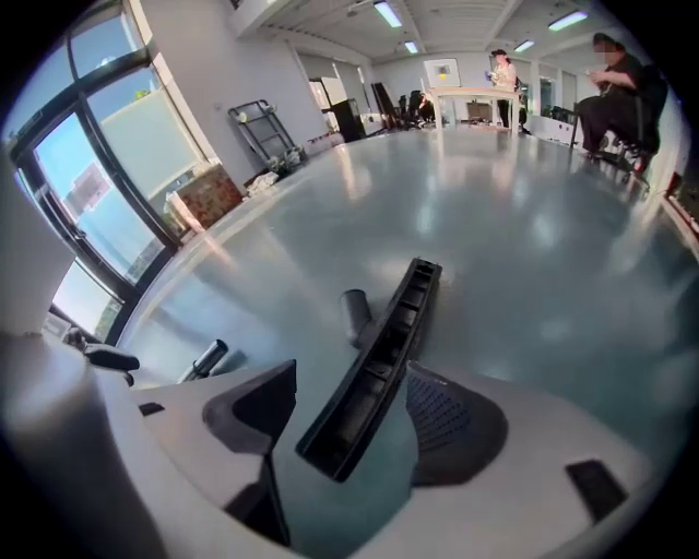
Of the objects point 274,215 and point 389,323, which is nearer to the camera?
point 389,323

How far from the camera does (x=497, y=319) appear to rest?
0.167 m

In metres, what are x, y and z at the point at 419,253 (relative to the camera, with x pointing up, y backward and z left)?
(0.055, -0.280, -0.130)

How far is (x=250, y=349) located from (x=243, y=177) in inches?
92.61

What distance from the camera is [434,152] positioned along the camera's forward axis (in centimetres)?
67.1

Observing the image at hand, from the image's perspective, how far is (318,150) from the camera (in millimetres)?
2369

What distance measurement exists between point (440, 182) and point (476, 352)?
1.638ft

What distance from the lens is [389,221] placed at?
370 mm

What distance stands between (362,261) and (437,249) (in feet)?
0.460

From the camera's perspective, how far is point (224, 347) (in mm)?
248

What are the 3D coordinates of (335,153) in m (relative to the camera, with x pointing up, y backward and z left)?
(1.394, -1.493, 0.120)

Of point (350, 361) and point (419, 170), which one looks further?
point (419, 170)

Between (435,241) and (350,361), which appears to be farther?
(435,241)

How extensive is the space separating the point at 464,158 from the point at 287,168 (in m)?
1.753

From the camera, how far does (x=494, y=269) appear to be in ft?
0.692

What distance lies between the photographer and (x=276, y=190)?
3.605ft

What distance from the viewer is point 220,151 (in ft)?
4.391
